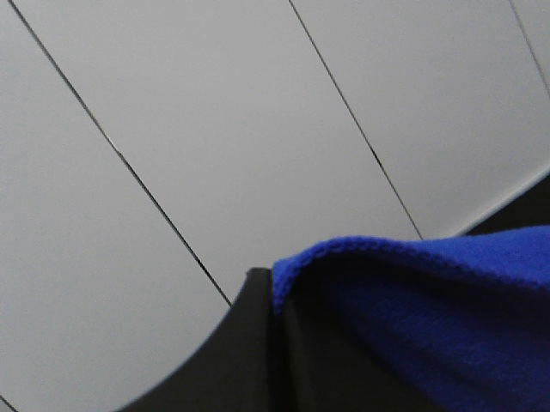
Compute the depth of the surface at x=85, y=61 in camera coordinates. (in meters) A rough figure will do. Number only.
0.69

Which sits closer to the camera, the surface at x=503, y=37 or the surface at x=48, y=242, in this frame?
surface at x=48, y=242

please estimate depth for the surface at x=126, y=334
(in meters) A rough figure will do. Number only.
0.78

